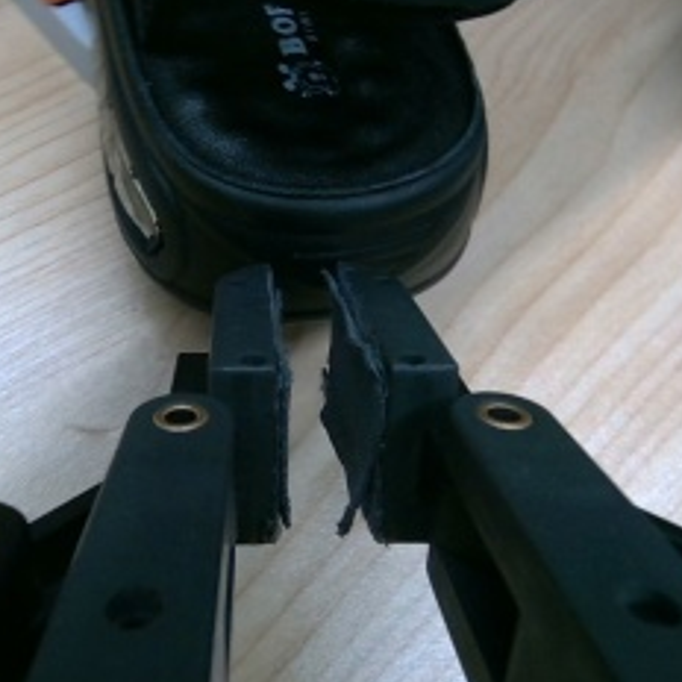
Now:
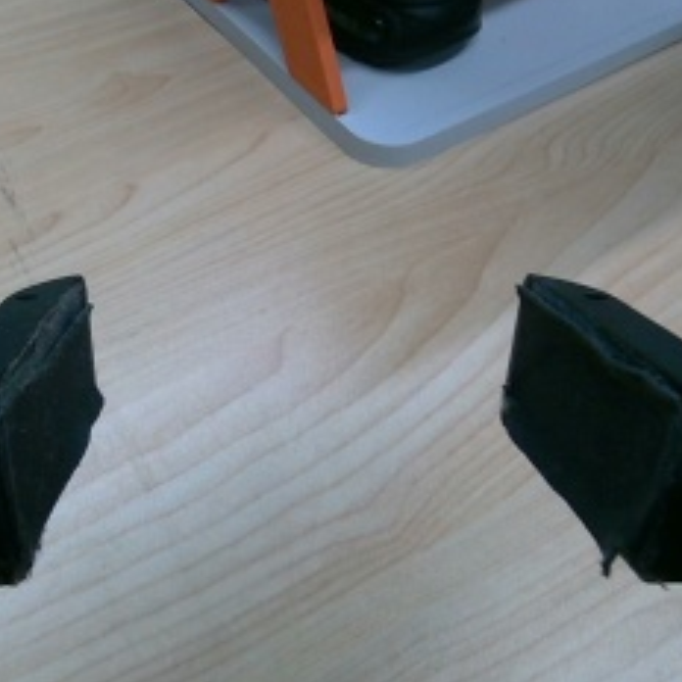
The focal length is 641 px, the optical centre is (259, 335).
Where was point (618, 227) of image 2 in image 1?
[525, 212]
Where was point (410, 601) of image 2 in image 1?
out of view
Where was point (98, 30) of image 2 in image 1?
out of view
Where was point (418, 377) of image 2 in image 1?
hidden
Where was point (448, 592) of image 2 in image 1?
out of view
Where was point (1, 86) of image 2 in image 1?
out of view
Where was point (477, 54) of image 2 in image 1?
out of view
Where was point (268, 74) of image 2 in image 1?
out of view
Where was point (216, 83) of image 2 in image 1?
out of view
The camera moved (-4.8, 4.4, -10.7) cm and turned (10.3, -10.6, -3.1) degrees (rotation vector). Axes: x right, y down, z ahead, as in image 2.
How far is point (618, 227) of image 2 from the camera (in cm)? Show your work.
Match in image 1: (525, 212)
Lens distortion: small
Corrected for the turn = (525, 212) rotated by (-10.3, 10.6, 3.1) degrees = (675, 342)
Parallax in y = 342 - 227 = 115 px
Pixels from centre = 342 - 335 = 7 px
Depth = (focal length · move down - pixels from centre · move ahead) / parallax = (641 · 4.4 - 7 · (-10.7)) / 115 = (2820.4 - (-74.9)) / 115 = 2895.3 / 115 = 25.2 cm
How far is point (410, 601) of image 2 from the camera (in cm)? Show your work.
Match in image 1: out of view, so can't triangulate
Depth ≈ 17.5 cm
